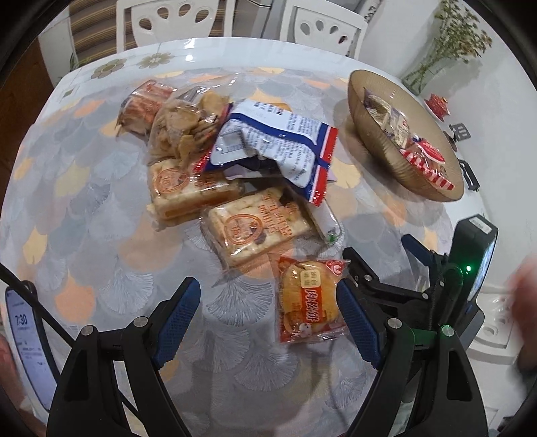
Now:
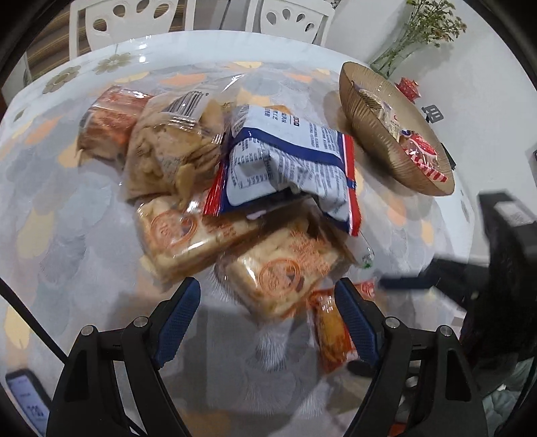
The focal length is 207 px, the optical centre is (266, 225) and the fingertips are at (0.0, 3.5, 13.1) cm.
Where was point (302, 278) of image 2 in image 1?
[264, 234]
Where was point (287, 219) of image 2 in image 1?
[264, 188]
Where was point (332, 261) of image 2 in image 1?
[299, 230]
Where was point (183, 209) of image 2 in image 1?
[182, 167]
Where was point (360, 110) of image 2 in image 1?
[361, 111]
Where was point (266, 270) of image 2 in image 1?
[232, 220]
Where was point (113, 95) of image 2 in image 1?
[149, 87]
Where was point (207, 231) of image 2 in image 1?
[195, 185]
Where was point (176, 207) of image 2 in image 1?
[177, 166]
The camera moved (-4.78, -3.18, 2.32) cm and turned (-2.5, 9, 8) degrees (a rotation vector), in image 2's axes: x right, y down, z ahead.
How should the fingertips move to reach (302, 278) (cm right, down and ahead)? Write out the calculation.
Match in image 1: (264, 234)
Lens distortion: small
Corrected for the turn = (264, 234) rotated by (2.5, -9, -8) degrees = (232, 228)
Parallax in x = 232 - 302 = -70 px
Pixels from centre = 232 - 266 = -34 px
Depth = (focal length · move right - pixels from centre · move ahead) / parallax = (207 · (-4.78) - (-34) · 2.32) / (-70) = (-989.46 - (-78.88)) / (-70) = -910.58 / (-70) = 13.0 cm
Right of the camera ≈ 2.4 cm
Down from the camera ≈ 3.4 cm
From the fingertips = (right, down, depth) - fingertips = (2.4, 3.4, 13.0) - (0.0, 3.5, 13.1) = (2.4, -0.1, -0.1) cm
Between the fingers? maybe
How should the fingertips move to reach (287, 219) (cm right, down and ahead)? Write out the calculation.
Match in image 1: (264, 188)
Lens distortion: small
Corrected for the turn = (264, 188) rotated by (2.5, -9, -8) degrees = (225, 181)
Parallax in x = 225 - 287 = -62 px
Pixels from centre = 225 - 266 = -41 px
Depth = (focal length · move right - pixels from centre · move ahead) / parallax = (207 · (-4.78) - (-41) · 2.32) / (-62) = (-989.46 - (-95.12)) / (-62) = -894.34 / (-62) = 14.4 cm
Right of the camera = (x - centre x) · depth / focal length = (287 - 266) · 14.4 / 207 = 1.5 cm
Down from the camera = (y - centre y) · depth / focal length = (219 - 225) · 14.4 / 207 = -0.4 cm
From the fingertips = (right, down, depth) - fingertips = (1.5, -0.4, 14.4) - (0.0, 3.5, 13.1) = (1.5, -3.9, 1.3) cm
Between the fingers? no
